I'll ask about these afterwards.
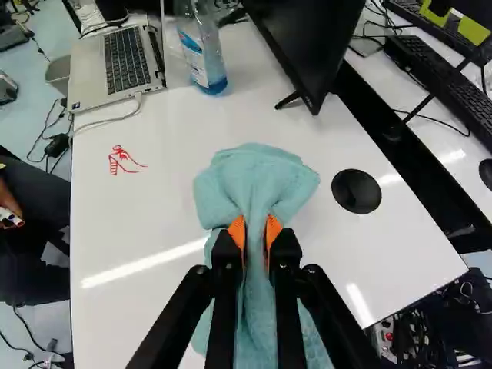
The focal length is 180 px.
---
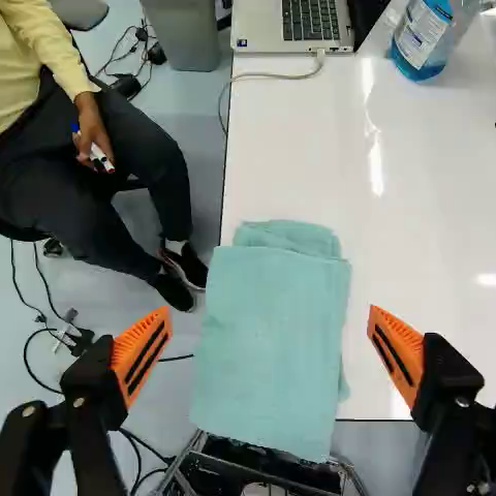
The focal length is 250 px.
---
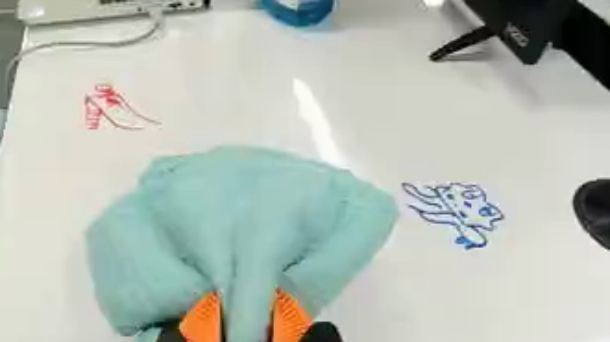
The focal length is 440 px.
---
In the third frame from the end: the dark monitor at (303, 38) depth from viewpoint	31 centimetres.
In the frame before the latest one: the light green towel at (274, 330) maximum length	27 centimetres.
